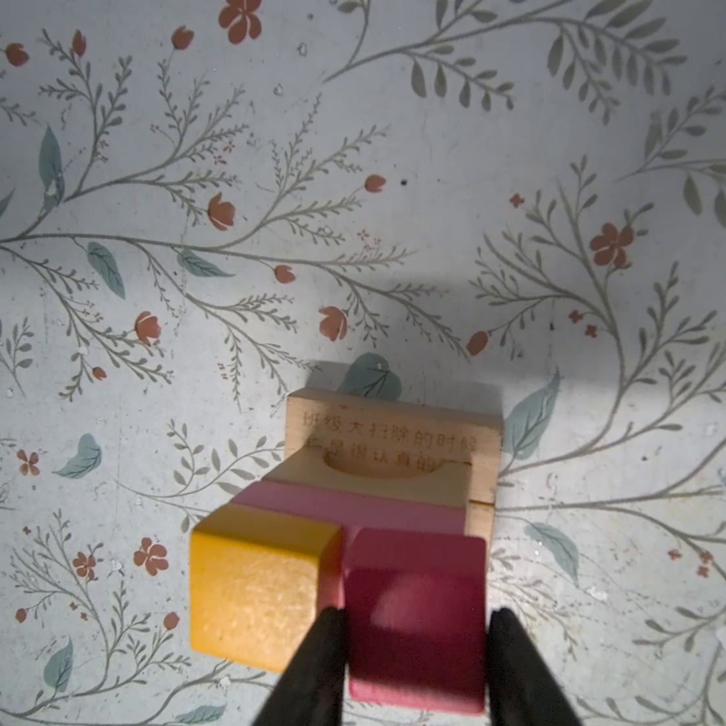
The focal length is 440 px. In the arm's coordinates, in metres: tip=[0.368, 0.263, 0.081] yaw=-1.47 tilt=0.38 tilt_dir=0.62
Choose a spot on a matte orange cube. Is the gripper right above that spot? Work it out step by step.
Matte orange cube: at (265, 560)
Spot straight below the gripper: (414, 631)
Gap right in the picture ≈ -0.032 m
Gap up in the picture ≈ 0.014 m
Picture right, in the arm's axes = (cos(yaw), sin(yaw)) = (cos(-1.47), sin(-1.47)) = (0.101, -0.995)
Picture up, in the arm's axes = (-sin(yaw), cos(yaw)) = (0.995, 0.101)
Move = gap right * picture right + gap up * picture up = -0.032 * (0.101, -0.995) + 0.014 * (0.995, 0.101) = (0.011, 0.033) m
Goal = tip + move = (0.368, 0.263) + (0.011, 0.033) = (0.379, 0.296) m
Length of the move = sqrt(0.011^2 + 0.033^2) = 0.035 m
Lined up (within 0.02 m)? 0.035 >= 0.02, so no
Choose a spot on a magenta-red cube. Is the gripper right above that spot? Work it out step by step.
Magenta-red cube: at (412, 577)
Spot straight below the gripper: (414, 631)
Gap right in the picture ≈ 0.001 m
Gap up in the picture ≈ 0.015 m
Picture right, in the arm's axes = (cos(yaw), sin(yaw)) = (cos(-1.47), sin(-1.47)) = (0.101, -0.995)
Picture up, in the arm's axes = (-sin(yaw), cos(yaw)) = (0.995, 0.101)
Move = gap right * picture right + gap up * picture up = 0.001 * (0.101, -0.995) + 0.015 * (0.995, 0.101) = (0.015, 0.001) m
Goal = tip + move = (0.368, 0.263) + (0.015, 0.001) = (0.383, 0.264) m
Length of the move = sqrt(0.015^2 + 0.001^2) = 0.015 m
Lined up (within 0.02 m)? 0.015 < 0.02, so yes
